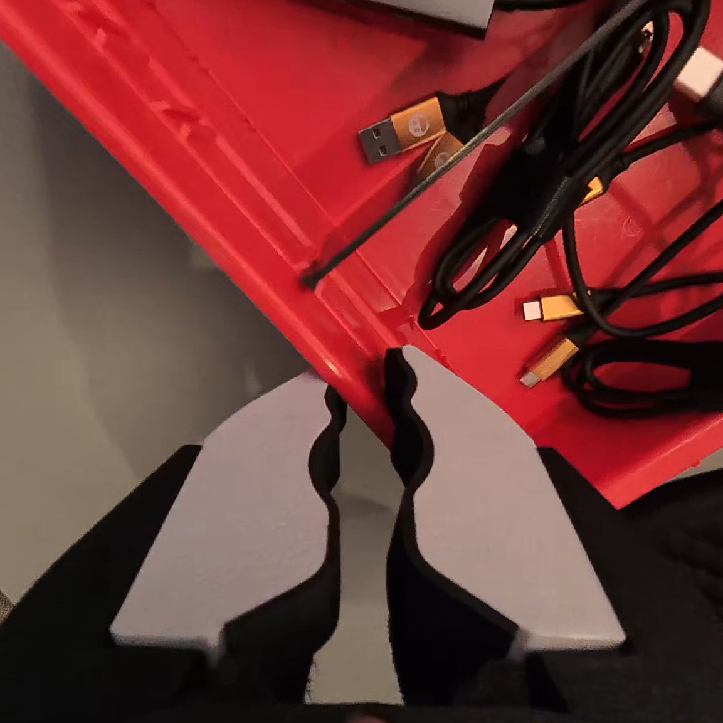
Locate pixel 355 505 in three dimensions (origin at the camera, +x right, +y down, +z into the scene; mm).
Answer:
(-2, 74, 252)

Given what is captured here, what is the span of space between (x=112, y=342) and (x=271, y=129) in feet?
0.363

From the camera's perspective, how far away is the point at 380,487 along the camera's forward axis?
248mm

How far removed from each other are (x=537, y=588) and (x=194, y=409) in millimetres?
193

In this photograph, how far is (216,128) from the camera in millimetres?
147

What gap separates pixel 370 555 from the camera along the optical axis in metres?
0.263

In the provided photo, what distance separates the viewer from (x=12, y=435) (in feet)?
0.773

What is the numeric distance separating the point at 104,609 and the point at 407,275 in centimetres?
16.2

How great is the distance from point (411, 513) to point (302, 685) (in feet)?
0.812

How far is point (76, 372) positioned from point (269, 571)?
193 millimetres

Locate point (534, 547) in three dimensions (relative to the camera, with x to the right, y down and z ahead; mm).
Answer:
(26, 28, 73)

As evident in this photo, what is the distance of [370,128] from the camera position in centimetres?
17.9

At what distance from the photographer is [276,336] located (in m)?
0.220

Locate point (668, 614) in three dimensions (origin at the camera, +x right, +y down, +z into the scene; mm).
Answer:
(40, 33, 63)

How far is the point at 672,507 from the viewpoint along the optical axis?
23.7 cm

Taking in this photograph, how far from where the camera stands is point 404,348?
12.2cm

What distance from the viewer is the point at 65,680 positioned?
0.186ft

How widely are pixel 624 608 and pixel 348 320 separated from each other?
9.6 cm
